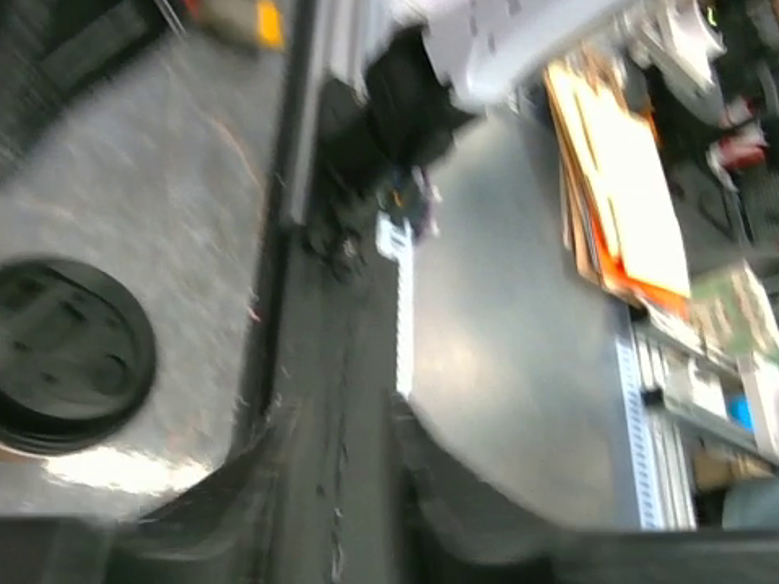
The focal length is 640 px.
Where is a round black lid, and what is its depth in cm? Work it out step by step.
Position in the image: (51, 348)
Edge pixels: (7, 265), (95, 441)
Span in pixels = √((95 - 7)² + (441 - 265)²) = 197 px
Physical span ≈ 8.3 cm
Depth = focal length · physical span / span in pixels = 640 · 8.3 / 197 = 27.0 cm
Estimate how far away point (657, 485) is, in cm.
73.2
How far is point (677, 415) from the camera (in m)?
0.776
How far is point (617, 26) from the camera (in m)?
1.081
